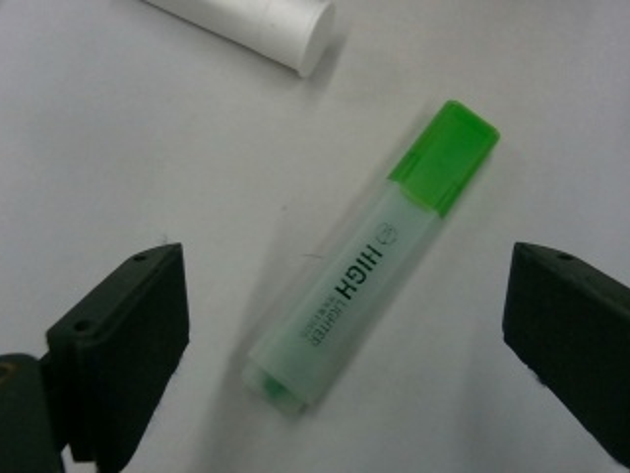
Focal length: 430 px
Between point (487, 81) and point (42, 276), the one closer to the camera is point (42, 276).
The green highlighter at (369, 267) lies at roughly 0.139 meters from the camera.
Point (38, 168) has a depth from the camera of 0.152 meters.
